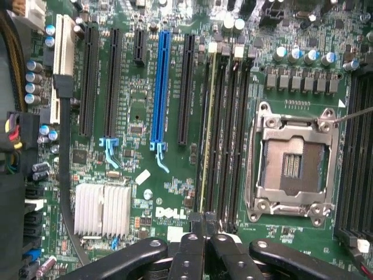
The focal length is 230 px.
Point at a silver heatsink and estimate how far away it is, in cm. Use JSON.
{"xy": [102, 210], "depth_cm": 19.2}
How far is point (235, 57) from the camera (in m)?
0.18
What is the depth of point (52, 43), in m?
0.19
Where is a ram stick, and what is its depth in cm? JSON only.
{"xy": [206, 134], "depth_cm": 19.5}
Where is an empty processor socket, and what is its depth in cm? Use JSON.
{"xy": [291, 164], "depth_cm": 19.5}
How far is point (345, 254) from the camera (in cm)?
20.2
